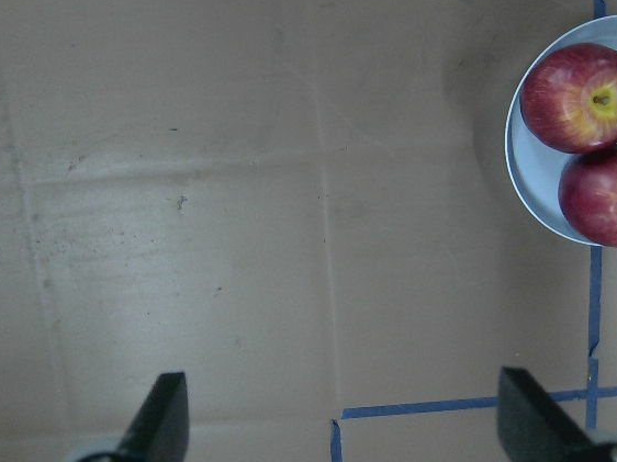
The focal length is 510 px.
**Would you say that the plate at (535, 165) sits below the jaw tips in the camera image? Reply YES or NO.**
NO.

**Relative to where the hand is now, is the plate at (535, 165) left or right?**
Right.

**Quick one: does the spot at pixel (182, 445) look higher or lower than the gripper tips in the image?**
Lower.

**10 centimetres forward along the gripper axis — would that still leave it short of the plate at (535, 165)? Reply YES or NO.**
YES.

